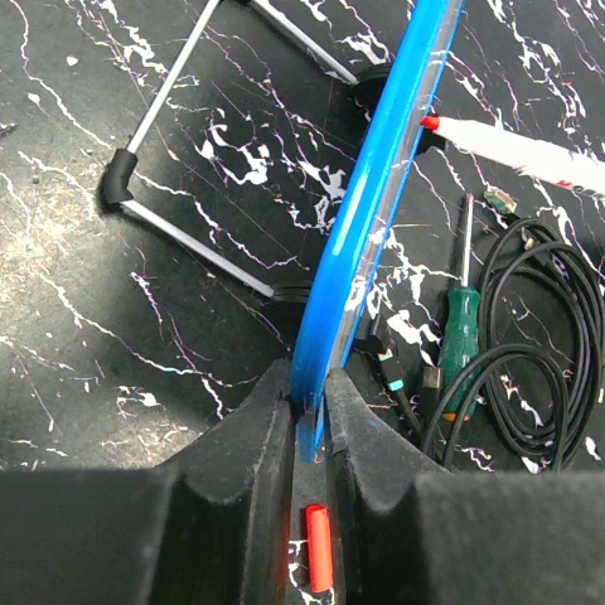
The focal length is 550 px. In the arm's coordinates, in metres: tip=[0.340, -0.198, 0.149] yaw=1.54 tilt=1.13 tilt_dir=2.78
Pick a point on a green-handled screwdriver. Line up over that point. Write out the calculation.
Green-handled screwdriver: pixel (458, 353)
Where the gripper would land: (155, 379)
Error right in the image: about 0.189 m
Error up in the image: about 0.019 m
Image right, in the arm's axes = (cos(yaw), sin(yaw)) = (cos(1.54), sin(1.54)) = (0.031, 1.000)
Image up, in the arm's axes = (-sin(yaw), cos(yaw)) = (-1.000, 0.031)
Move = error right * image right + error up * image up = 0.189 * (0.031, 1.000) + 0.019 * (-1.000, 0.031) = (-0.013, 0.190) m
Target = tip + move = (0.340, -0.198) + (-0.013, 0.190) = (0.327, -0.008) m
Length of the move = sqrt((-0.013)^2 + 0.190^2) = 0.190 m
Lined up to begin with (within 0.02 m)? 0.190 >= 0.02, so no
